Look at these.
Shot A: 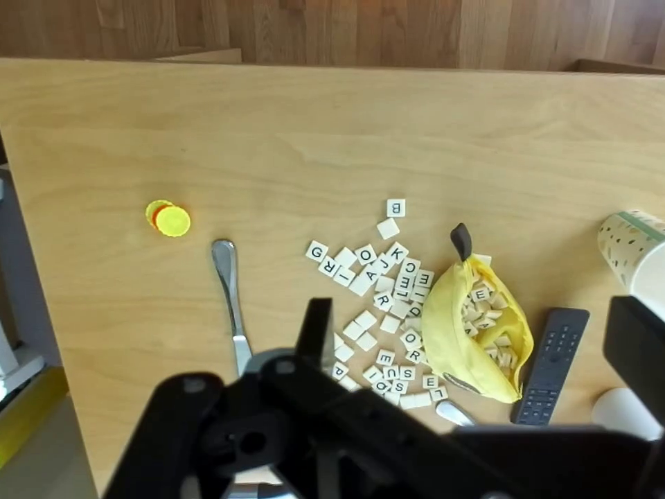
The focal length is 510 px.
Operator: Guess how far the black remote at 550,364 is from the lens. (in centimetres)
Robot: 56.5 cm.
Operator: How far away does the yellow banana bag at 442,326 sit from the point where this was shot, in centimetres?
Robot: 53.2 cm.
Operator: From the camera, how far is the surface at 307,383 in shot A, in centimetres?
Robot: 11.0 cm.
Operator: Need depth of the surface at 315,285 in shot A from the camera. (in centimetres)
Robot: 57.0 cm.
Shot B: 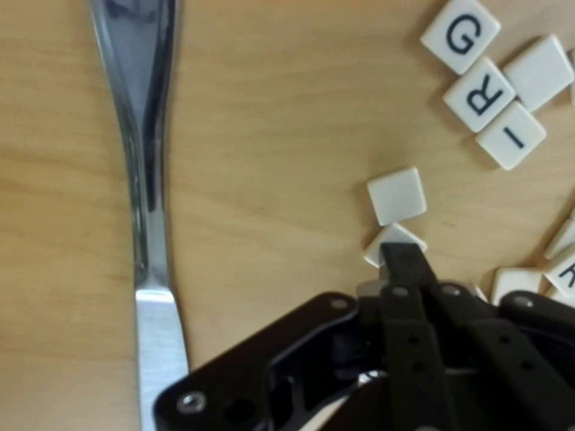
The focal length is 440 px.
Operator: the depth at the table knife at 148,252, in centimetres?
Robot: 16.5 cm.
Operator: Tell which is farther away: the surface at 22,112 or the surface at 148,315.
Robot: The surface at 148,315.
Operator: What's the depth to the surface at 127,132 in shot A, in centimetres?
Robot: 51.5 cm.
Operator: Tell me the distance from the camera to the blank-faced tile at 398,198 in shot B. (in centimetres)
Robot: 15.9 cm.
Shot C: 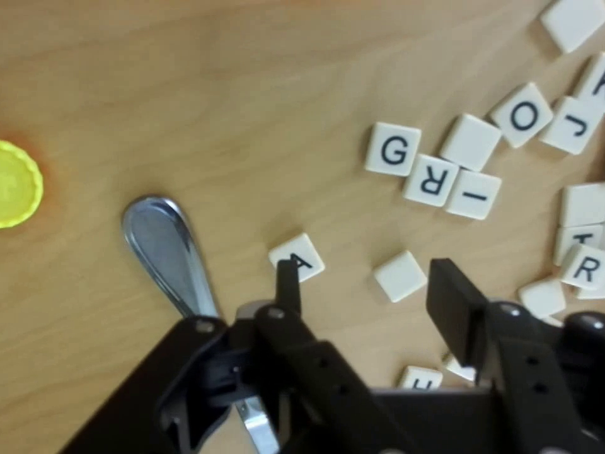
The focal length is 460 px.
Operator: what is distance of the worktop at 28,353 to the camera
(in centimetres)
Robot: 20.0 cm.
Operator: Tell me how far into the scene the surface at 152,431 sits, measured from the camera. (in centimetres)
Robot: 8.3 cm.
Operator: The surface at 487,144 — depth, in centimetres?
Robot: 18.6 cm.
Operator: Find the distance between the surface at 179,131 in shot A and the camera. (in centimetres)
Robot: 51.0 cm.
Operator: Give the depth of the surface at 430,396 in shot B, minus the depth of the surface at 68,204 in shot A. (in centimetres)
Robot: -47.5 cm.
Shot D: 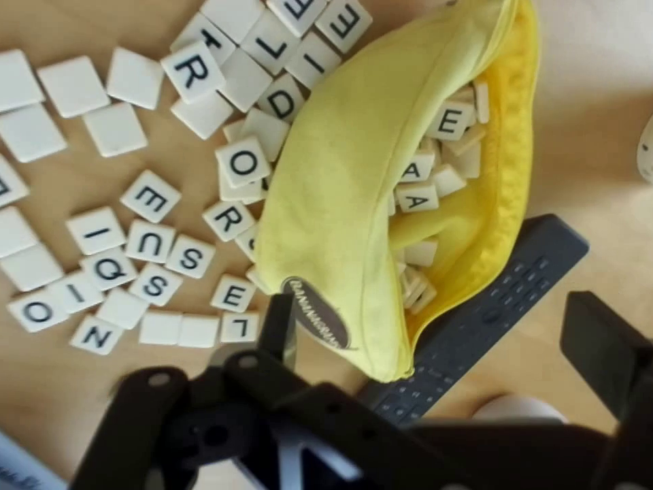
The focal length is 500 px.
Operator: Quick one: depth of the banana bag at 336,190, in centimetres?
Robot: 20.0 cm.
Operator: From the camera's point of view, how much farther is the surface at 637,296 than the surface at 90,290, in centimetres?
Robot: 10.9 cm.
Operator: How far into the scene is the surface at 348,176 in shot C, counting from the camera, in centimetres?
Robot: 18.8 cm.
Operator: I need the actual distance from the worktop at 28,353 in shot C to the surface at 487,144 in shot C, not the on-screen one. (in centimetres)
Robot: 21.4 cm.
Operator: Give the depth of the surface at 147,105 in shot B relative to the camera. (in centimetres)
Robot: 14.2 cm.
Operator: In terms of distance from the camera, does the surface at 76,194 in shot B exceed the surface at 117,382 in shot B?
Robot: No.
